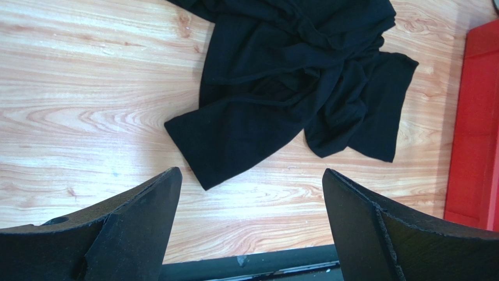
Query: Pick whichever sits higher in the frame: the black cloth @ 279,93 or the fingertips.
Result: In the frame, the black cloth @ 279,93 appears higher than the fingertips.
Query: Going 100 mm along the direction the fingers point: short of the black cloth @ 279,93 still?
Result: yes
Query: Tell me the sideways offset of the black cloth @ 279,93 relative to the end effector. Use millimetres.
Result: Should be 34 mm right.
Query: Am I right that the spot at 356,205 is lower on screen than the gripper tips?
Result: Yes.
